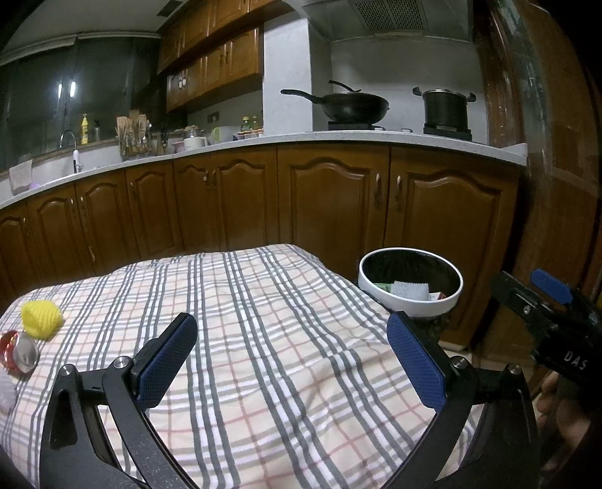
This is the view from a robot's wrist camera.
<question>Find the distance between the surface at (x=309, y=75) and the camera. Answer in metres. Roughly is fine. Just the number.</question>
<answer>0.96</answer>
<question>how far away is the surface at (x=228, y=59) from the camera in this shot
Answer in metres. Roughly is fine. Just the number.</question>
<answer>1.14</answer>
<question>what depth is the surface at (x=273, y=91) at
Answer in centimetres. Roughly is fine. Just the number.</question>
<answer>112</answer>
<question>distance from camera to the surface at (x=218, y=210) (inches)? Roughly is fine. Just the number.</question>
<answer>48</answer>
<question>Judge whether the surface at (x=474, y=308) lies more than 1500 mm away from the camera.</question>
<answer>no</answer>
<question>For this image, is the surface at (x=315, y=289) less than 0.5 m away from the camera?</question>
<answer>yes</answer>
